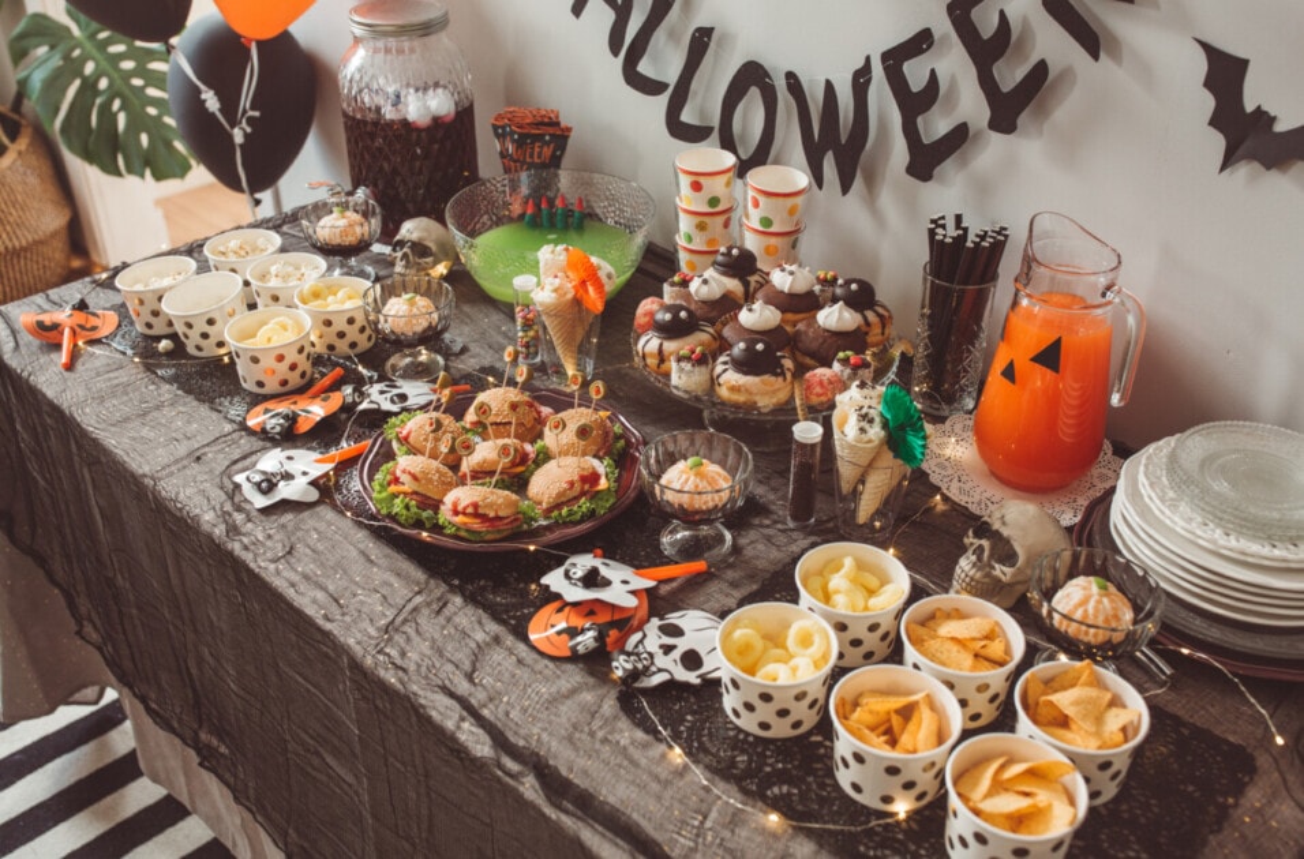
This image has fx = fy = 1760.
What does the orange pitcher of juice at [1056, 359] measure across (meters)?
0.126 m
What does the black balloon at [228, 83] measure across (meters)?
0.224 m
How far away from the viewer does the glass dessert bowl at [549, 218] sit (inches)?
79.6 in
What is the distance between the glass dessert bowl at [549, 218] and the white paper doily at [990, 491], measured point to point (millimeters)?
649 mm
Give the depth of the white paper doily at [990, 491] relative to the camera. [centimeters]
164.4 cm
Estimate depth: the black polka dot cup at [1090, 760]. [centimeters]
132.0 cm
